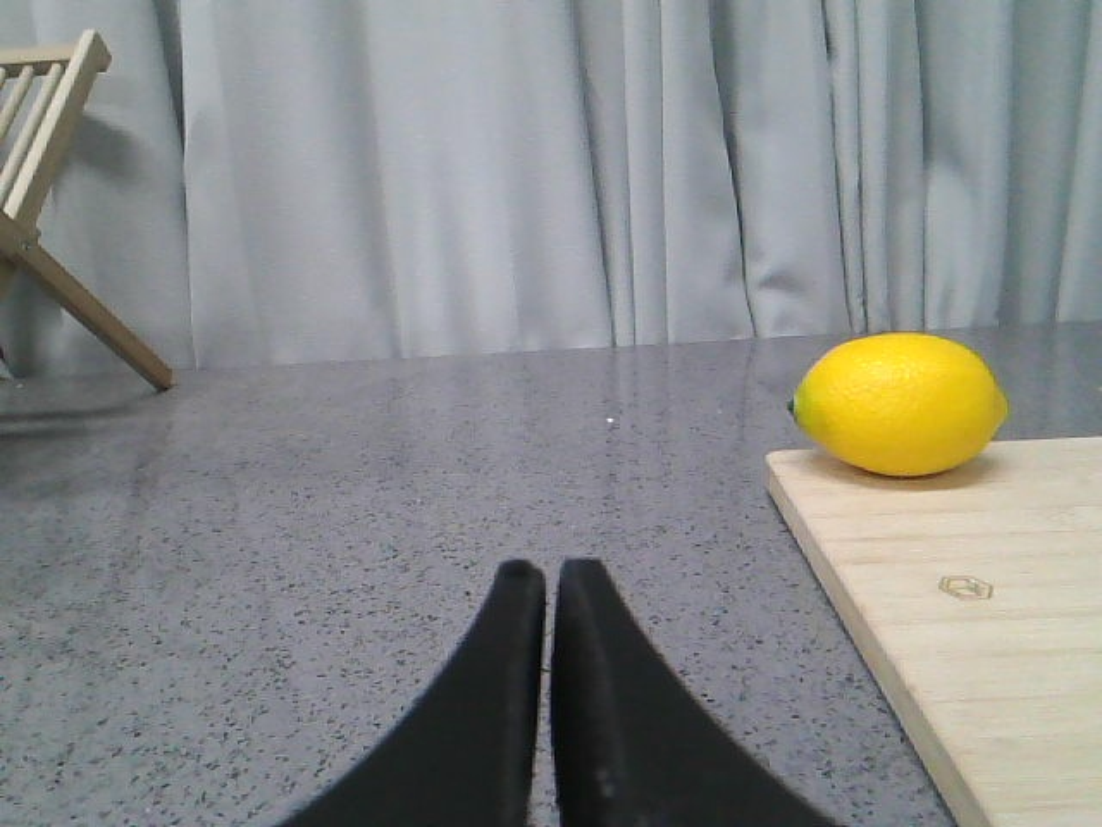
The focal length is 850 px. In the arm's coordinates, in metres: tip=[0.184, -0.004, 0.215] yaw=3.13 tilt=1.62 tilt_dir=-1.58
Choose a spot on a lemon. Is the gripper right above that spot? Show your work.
Lemon: pixel (897, 404)
Where the gripper would land: below the image
Error right in the image ~ 0.149 m
Error up in the image ~ 0.242 m
Image right, in the arm's axes = (cos(yaw), sin(yaw)) = (cos(3.13), sin(3.13)) = (-1.000, 0.012)
Image up, in the arm's axes = (-sin(yaw), cos(yaw)) = (-0.012, -1.000)
Move = error right * image right + error up * image up = 0.149 * (-1.000, 0.012) + 0.242 * (-0.012, -1.000) = (-0.152, -0.240) m
New position = tip + move = (0.184, -0.004) + (-0.152, -0.240) = (0.032, -0.244) m
Length of the move = sqrt((-0.152)**2 + (-0.240)**2) = 0.284 m
Lined up (within 0.02 m)? 0.284 >= 0.02, so no
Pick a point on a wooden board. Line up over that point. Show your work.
Wooden board: pixel (989, 679)
Where the gripper would land: below the image
Error right in the image ~ 0.127 m
Error up in the image ~ 0.110 m
Image right, in the arm's axes = (cos(yaw), sin(yaw)) = (cos(3.13), sin(3.13)) = (-1.000, 0.012)
Image up, in the arm's axes = (-sin(yaw), cos(yaw)) = (-0.012, -1.000)
Move = error right * image right + error up * image up = 0.127 * (-1.000, 0.012) + 0.110 * (-0.012, -1.000) = (-0.128, -0.108) m
New position = tip + move = (0.184, -0.004) + (-0.128, -0.108) = (0.056, -0.112) m
Length of the move = sqrt((-0.128)**2 + (-0.108)**2) = 0.167 m
Lined up already (within 0.02 m)? 0.167 >= 0.02, so no
